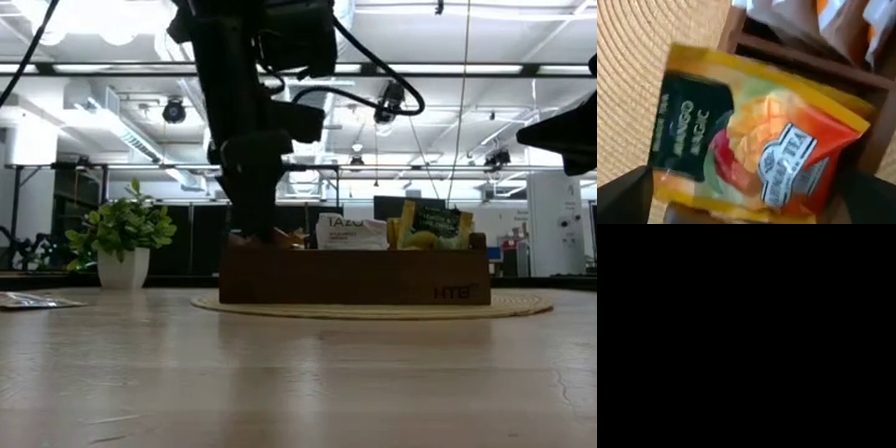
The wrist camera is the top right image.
How far is it from the fingertips to the yellow-red-black tea sachet @ <749, 146>?
=> approximately 14 millimeters
